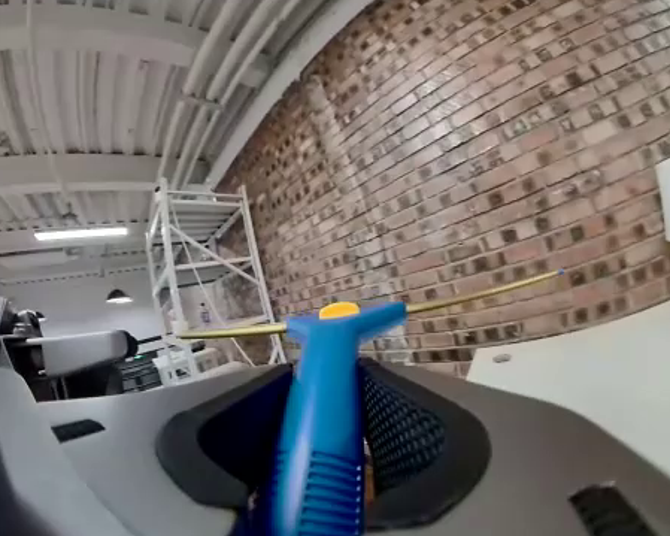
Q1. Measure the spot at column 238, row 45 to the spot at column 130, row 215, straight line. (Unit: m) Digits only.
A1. 3.189

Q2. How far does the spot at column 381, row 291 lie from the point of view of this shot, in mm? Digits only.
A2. 948

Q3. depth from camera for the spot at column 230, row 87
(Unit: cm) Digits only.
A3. 114.8

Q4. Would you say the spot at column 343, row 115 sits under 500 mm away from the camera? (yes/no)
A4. No

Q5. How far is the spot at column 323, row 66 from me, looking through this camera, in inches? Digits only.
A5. 37.6

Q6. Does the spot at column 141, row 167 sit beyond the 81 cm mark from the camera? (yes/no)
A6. Yes

